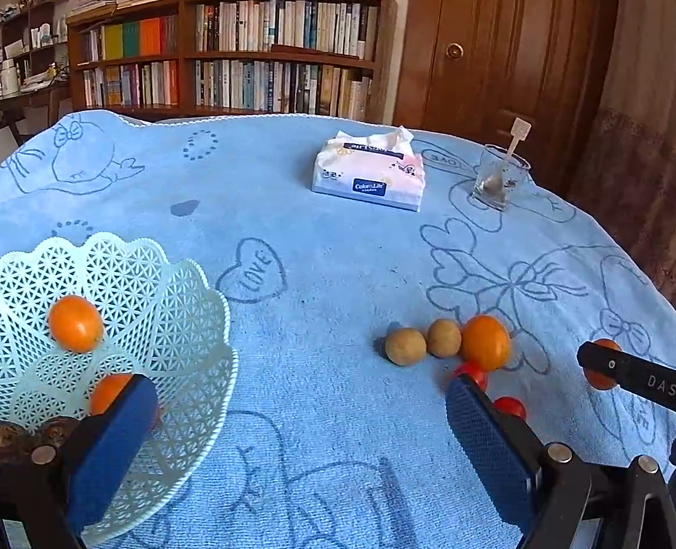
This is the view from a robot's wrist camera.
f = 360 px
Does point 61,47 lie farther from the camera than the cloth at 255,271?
Yes
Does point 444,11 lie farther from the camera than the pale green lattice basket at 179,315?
Yes
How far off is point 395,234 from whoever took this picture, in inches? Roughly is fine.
Around 15 in
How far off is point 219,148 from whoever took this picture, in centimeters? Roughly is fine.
Around 47 cm
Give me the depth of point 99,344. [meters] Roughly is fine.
Around 0.21 m
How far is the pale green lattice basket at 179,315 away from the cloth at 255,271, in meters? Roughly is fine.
Around 0.09 m
